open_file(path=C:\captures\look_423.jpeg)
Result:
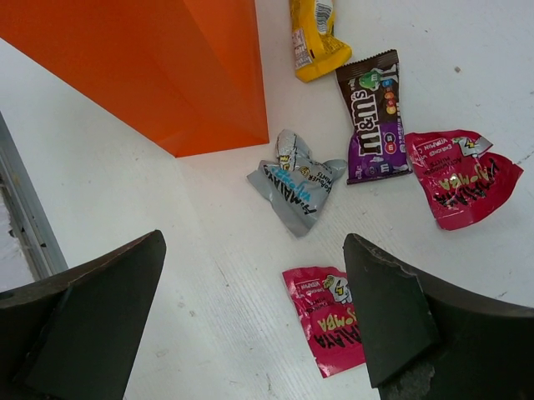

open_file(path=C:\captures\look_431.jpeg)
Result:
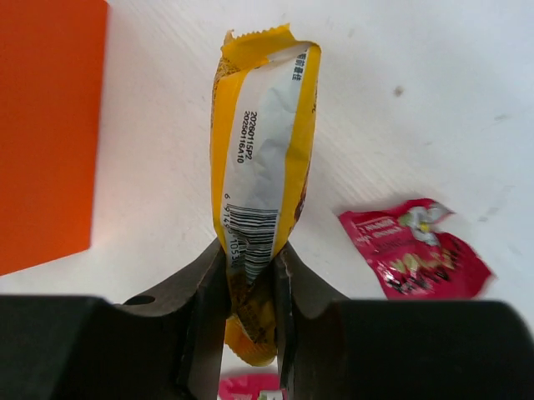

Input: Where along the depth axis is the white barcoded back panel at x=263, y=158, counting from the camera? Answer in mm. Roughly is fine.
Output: 95
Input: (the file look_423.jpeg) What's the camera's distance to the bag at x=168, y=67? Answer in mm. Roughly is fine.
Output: 221
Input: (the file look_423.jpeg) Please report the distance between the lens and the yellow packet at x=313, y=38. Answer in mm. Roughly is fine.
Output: 336
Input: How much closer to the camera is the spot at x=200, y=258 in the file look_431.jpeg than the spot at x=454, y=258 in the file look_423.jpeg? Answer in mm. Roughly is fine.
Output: 199
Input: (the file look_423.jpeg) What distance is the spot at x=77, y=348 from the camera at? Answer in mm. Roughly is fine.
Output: 83
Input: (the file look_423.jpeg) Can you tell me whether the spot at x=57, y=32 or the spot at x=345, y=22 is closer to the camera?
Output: spot at x=57, y=32
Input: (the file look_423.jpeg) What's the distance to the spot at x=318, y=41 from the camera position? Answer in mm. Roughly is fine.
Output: 334
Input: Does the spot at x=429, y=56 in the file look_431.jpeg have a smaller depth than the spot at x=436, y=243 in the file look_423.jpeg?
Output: yes
